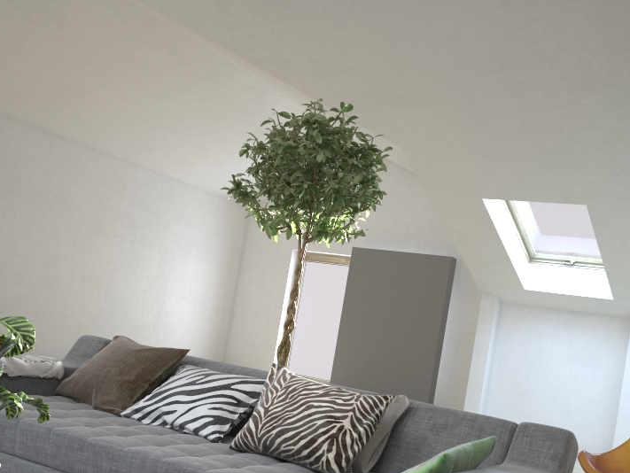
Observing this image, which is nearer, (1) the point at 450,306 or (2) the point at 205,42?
(2) the point at 205,42

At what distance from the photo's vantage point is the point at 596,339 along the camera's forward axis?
8934 mm

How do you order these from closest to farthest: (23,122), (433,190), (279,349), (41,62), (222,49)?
1. (279,349)
2. (222,49)
3. (433,190)
4. (41,62)
5. (23,122)

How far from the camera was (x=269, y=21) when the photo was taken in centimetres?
676

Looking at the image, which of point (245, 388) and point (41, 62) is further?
point (41, 62)

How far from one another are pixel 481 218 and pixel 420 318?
3.00 meters

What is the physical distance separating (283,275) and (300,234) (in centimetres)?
867

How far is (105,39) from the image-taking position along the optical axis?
27.5 feet

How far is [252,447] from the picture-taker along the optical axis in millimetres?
2815

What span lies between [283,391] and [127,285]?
8.62 m

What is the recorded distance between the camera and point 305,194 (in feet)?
12.0

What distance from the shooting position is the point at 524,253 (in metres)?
9.00

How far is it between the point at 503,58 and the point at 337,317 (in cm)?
674

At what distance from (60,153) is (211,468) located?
328 inches

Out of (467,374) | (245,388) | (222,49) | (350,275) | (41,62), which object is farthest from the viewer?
(350,275)

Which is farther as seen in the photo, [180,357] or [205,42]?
[205,42]

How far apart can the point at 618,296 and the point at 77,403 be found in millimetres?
6590

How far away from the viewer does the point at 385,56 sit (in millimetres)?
6553

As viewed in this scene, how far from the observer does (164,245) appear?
11.7 m

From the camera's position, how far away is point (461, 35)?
6016 mm

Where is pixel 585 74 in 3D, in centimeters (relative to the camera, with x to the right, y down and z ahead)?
(201, -120, 585)

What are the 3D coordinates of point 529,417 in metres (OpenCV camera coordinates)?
(2.59, 2.18, 9.18)

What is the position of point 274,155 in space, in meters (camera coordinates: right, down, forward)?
(-0.19, -0.38, 3.85)
